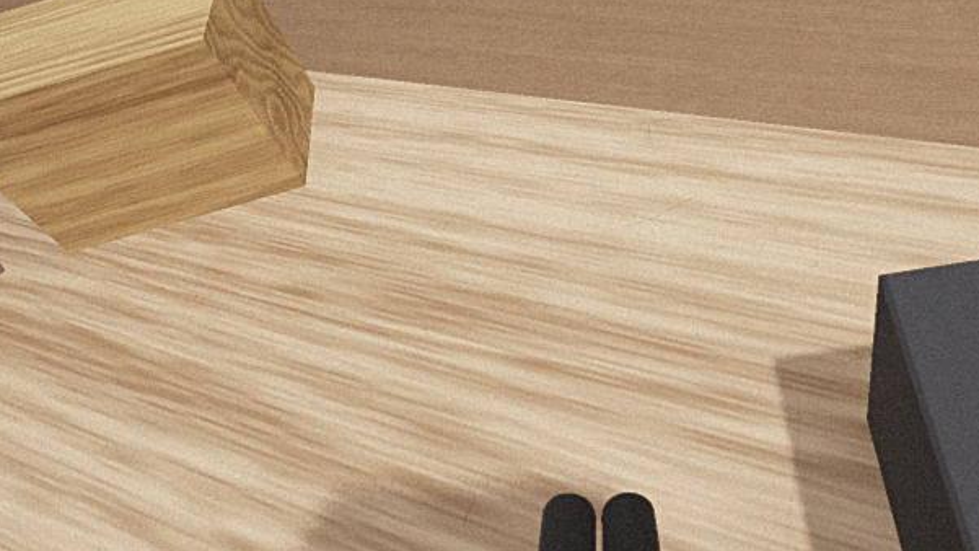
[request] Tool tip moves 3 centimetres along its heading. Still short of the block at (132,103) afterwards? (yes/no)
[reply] yes
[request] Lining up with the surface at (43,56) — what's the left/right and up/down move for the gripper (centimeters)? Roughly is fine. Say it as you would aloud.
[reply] left by fourteen centimetres / up by eight centimetres
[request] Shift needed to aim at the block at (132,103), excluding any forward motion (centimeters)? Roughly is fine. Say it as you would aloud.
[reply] left by eleven centimetres / up by seven centimetres
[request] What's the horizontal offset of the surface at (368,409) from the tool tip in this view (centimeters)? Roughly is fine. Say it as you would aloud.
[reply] left by five centimetres
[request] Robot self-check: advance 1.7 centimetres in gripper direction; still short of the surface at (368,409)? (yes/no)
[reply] yes
